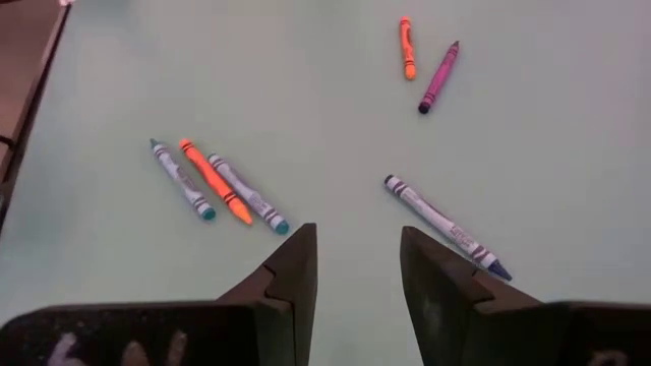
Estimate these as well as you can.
Operator: To get to the orange crayon located at column 216, row 182, must the purple crayon located at column 444, row 70 move right or left in the picture?
Robot: left
Operator: In this photo, would you say the purple crayon located at column 444, row 70 is down or up from the orange crayon located at column 216, row 182?
Robot: up
